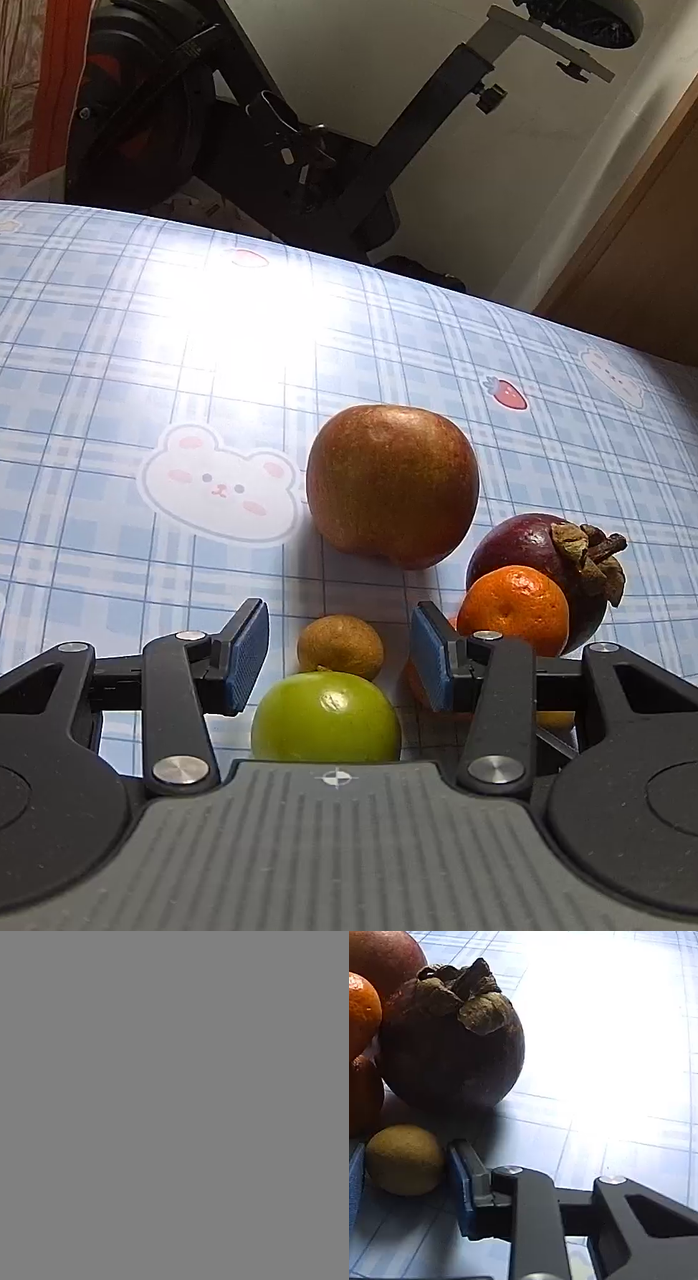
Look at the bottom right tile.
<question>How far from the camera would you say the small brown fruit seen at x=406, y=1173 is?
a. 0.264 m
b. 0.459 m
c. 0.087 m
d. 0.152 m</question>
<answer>d. 0.152 m</answer>
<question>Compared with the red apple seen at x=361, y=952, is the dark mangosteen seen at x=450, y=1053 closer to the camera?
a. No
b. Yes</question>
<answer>b. Yes</answer>
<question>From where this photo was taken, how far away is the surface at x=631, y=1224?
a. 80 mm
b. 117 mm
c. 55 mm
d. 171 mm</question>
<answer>a. 80 mm</answer>
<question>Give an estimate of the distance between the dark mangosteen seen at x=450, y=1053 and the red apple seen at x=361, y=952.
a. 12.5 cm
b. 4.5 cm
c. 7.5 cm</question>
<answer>c. 7.5 cm</answer>
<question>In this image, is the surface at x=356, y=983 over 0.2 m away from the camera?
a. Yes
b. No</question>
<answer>b. No</answer>
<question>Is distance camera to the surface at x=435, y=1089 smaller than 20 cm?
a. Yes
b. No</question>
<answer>a. Yes</answer>
